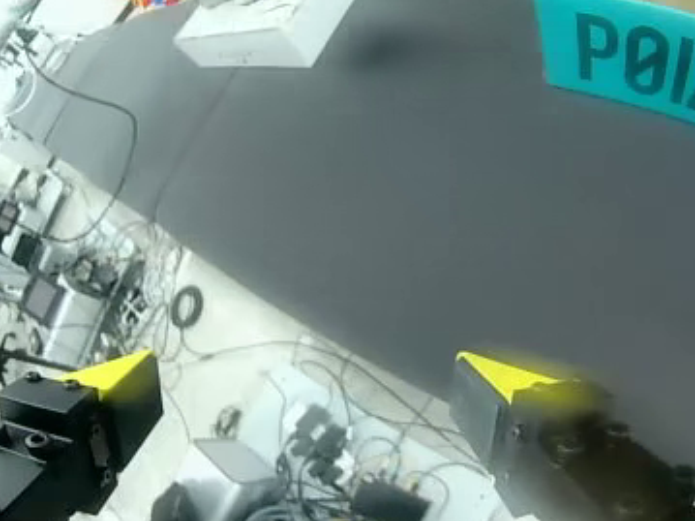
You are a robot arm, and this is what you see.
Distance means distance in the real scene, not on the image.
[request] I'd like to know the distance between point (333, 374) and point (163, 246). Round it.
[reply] 1.2 meters or so.
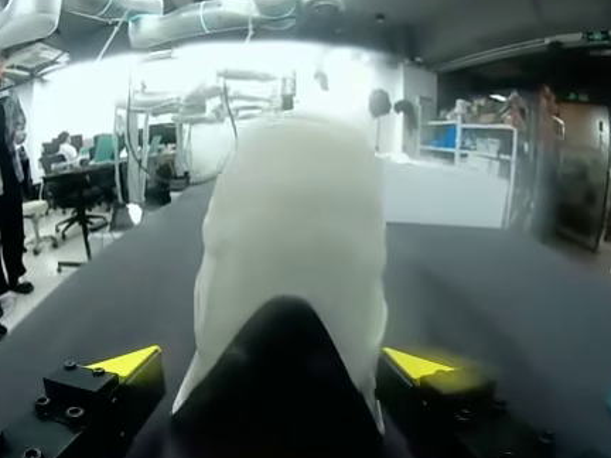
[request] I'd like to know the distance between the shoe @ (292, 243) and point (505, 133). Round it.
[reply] 3.8 meters or so.
